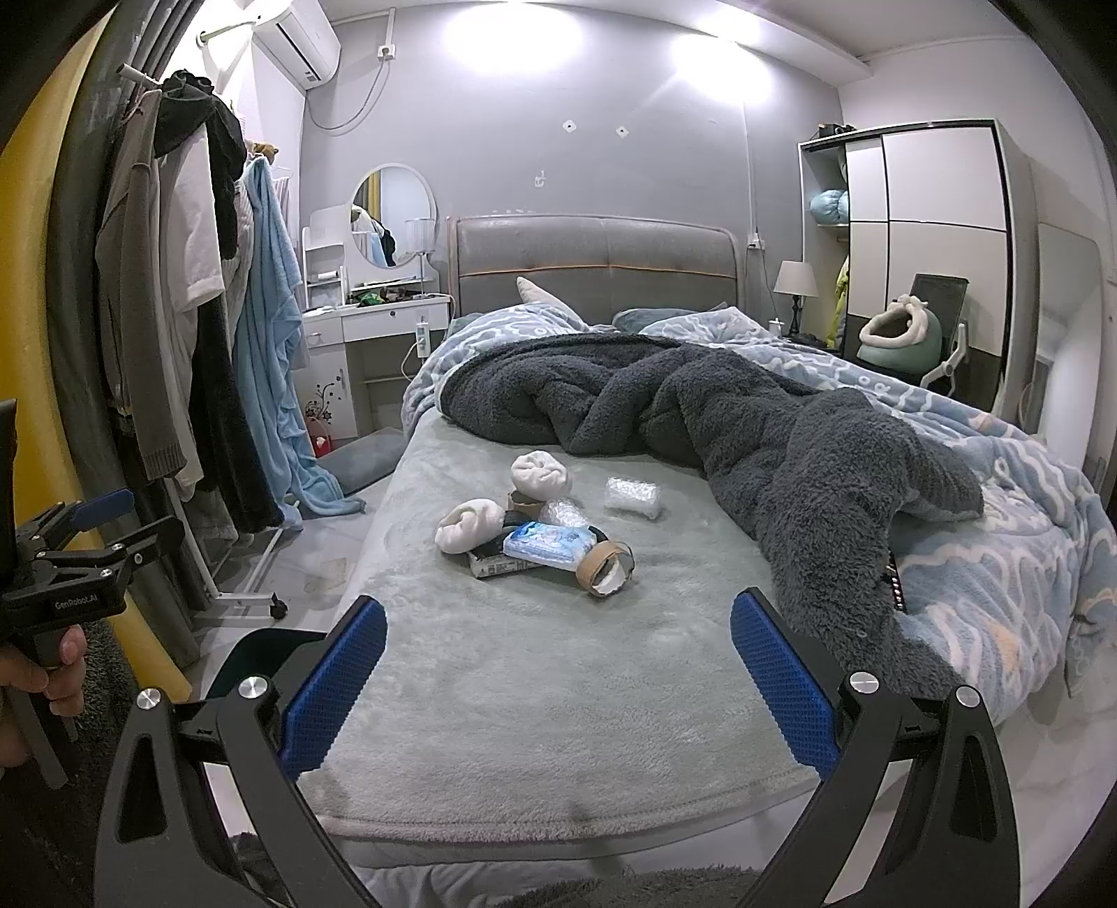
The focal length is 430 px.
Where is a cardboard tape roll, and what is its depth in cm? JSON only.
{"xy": [607, 566], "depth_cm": 36.4}
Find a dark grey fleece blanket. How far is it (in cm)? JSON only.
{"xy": [812, 471], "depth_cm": 28.0}
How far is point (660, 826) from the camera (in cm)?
17.4
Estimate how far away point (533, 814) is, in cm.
18.4
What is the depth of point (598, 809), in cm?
18.6
